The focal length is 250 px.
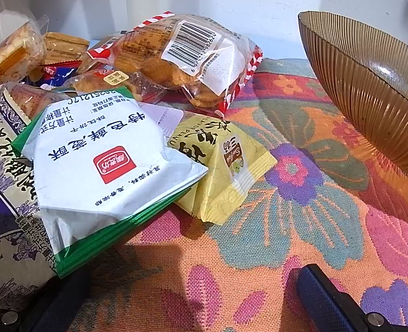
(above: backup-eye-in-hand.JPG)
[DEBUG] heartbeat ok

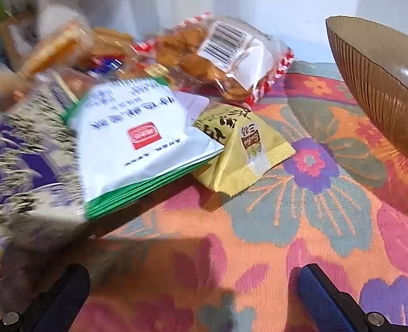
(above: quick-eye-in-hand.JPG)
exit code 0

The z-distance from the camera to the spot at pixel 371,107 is 14 cm.
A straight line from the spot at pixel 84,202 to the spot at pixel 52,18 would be 39 cm long.
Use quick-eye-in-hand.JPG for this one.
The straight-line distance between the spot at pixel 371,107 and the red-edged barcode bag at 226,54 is 12 cm.
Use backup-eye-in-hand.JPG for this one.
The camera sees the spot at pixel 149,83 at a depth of 18 cm.
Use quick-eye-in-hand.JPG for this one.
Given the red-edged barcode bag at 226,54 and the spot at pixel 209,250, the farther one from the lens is the red-edged barcode bag at 226,54.
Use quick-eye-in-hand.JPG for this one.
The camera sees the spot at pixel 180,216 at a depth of 14 cm.
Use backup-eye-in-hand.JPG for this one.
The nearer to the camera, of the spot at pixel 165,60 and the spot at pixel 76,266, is the spot at pixel 76,266.
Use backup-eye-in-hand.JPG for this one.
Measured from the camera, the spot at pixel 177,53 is 17 cm away.
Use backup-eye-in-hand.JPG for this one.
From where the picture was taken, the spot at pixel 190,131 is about 12 cm away.
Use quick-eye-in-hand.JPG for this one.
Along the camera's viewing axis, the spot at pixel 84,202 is 10 cm out.
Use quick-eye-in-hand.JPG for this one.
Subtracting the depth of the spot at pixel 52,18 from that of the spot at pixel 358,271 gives -19 cm.
